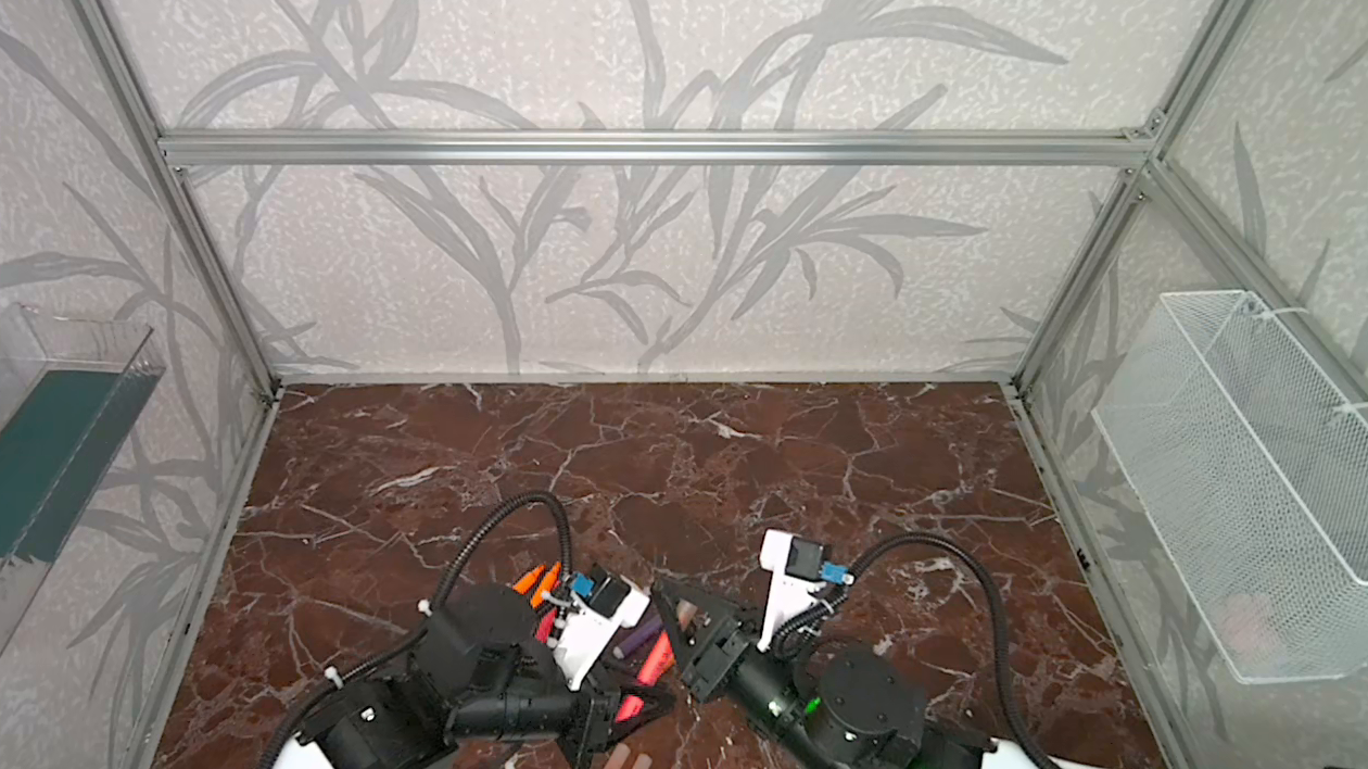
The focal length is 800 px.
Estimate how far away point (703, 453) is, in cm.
115.4
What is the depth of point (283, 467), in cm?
113.6
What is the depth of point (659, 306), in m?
1.19
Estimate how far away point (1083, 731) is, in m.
0.90
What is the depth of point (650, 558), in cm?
103.6
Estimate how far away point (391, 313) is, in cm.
118.8
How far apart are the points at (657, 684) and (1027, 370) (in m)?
0.91
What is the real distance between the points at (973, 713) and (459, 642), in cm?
65.5
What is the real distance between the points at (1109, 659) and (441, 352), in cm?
99.4
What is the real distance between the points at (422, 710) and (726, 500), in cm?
61.8
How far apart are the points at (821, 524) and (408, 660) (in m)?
0.66
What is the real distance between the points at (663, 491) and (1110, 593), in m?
0.60
